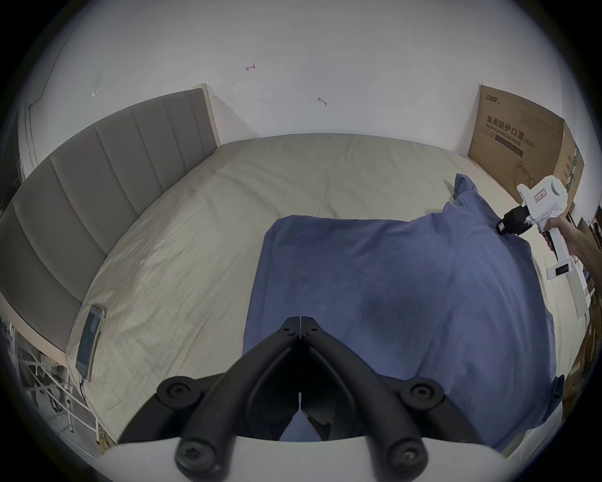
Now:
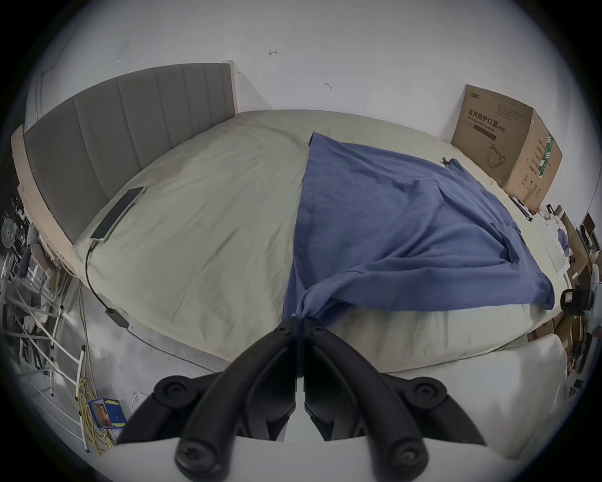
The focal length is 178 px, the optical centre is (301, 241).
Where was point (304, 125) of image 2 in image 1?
[291, 173]
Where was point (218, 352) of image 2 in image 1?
out of view
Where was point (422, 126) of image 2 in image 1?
[436, 140]
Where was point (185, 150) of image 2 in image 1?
[145, 232]
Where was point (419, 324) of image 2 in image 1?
out of view
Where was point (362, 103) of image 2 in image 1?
[365, 119]
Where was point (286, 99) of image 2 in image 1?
[273, 123]
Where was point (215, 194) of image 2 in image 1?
[169, 372]
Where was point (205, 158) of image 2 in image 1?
[158, 264]
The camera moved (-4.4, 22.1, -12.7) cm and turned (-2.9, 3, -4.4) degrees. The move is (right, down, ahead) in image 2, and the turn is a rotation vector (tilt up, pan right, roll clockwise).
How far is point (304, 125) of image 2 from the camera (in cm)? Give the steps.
Same point in image 1: (291, 173)
Lens distortion: too large to triangulate
Depth ≈ 57.3 cm
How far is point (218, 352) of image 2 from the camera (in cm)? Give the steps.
Same point in image 1: out of view, so can't triangulate
Depth ≈ 12.1 cm
